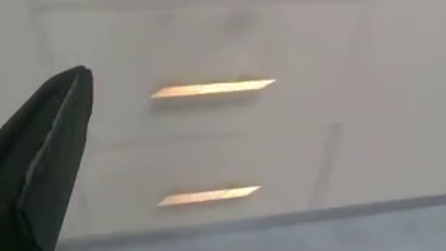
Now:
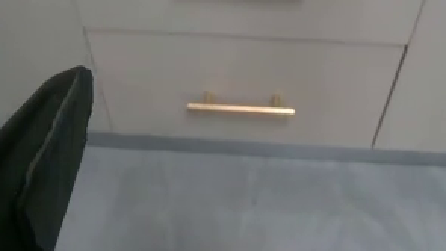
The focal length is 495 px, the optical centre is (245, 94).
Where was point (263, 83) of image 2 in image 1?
[225, 170]
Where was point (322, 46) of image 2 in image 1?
[272, 134]
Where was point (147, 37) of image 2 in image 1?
[127, 146]
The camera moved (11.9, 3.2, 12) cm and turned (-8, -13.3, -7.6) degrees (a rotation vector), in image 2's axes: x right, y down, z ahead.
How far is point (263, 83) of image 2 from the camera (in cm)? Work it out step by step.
In image 1: (225, 170)
Lens distortion: small
With the camera's turn undone = (225, 170) rotated by (8, 13.3, 7.6) degrees = (335, 105)
Shift in x = 335 - 263 = 72 px
Pixels from centre = 335 - 245 = 90 px
Depth = (focal length · move right - pixels from centre · move ahead) / shift = (495 · 11.9 - 90 · 12) / 72 = (5890.5 - 1080) / 72 = 4810.5 / 72 = 66.8 cm
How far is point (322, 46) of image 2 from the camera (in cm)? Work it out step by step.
In image 1: (272, 134)
Lens distortion: small
With the camera's turn undone = (272, 134) rotated by (8, 13.3, 7.6) degrees = (389, 76)
Shift in x = 389 - 322 = 67 px
Pixels from centre = 389 - 245 = 144 px
Depth = (focal length · move right - pixels from centre · move ahead) / shift = (495 · 11.9 - 144 · 12) / 67 = (5890.5 - 1728) / 67 = 4162.5 / 67 = 62.1 cm
